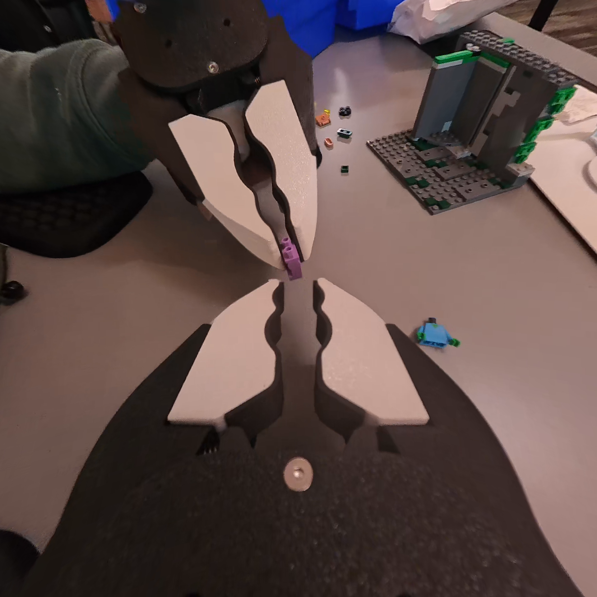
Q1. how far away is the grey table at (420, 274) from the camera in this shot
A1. ~19.6 cm

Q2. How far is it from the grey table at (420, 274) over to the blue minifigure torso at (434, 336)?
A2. ~5.5 cm

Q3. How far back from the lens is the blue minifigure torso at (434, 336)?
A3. ~16.2 cm

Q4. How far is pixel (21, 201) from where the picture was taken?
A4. ~24.4 cm

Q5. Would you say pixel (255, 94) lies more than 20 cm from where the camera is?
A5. No

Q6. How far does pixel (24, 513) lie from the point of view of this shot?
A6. ~13.6 cm

